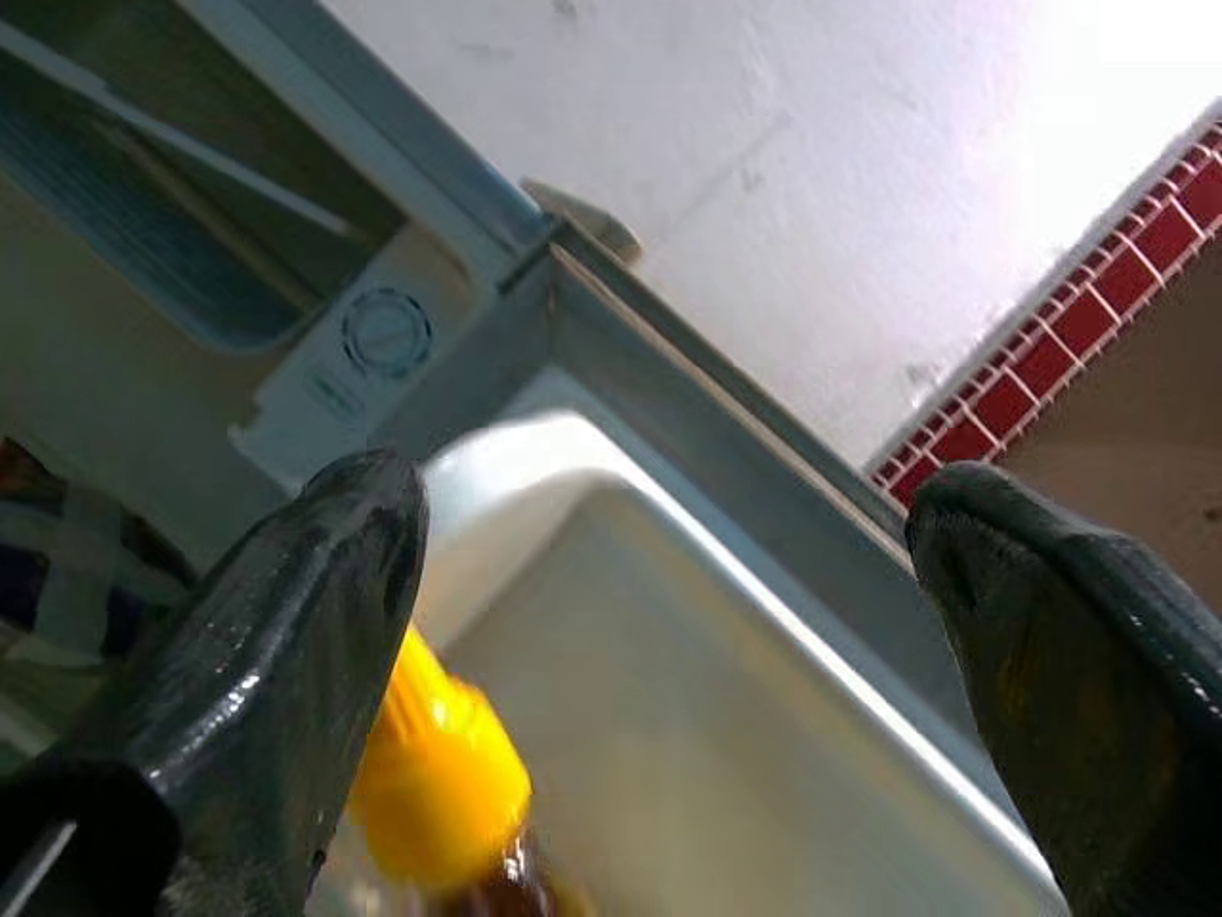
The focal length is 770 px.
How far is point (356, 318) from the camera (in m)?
0.36
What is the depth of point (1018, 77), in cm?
63.5
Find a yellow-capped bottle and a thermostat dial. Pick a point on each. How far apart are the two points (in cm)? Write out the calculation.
Yellow-capped bottle: at (442, 774), depth ≈ 12.2 cm
Thermostat dial: at (386, 335), depth ≈ 35.6 cm
Difference in the image plane ≈ 12.9 cm
Depth difference = 35.6 − 12.2 = 23.4 cm
Total distance = √(difference in the image plane² + depth difference²) = √(12.9² + 23.4²) = 26.7 cm
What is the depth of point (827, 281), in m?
0.64
